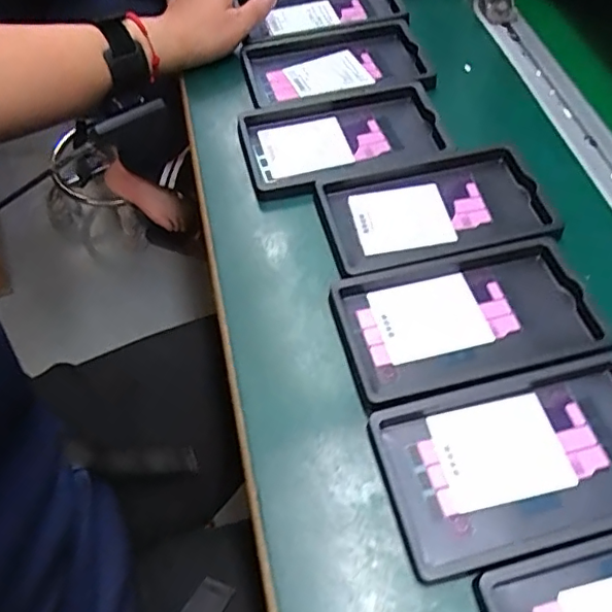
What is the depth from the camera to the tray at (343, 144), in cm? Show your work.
Opposite edges: (245, 160), (437, 121)
Real span across the view ≈ 16.0 cm
Span in pixels = √((437 − 245)² + (160 − 121)²) = 196 px
Focal length ≈ 590 px
Distance = focal length × real span ÷ span in pixels = 590 × 16.0 ÷ 196 = 48.2 cm
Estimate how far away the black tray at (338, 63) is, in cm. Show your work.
Opposite edges: (244, 72), (422, 52)
Real span across the view ≈ 16.3 cm
Span in pixels = √((422 − 244)² + (72 − 52)²) = 179 px
Distance = focal length × real span ÷ span in pixels = 590 × 16.3 ÷ 179 = 53.7 cm
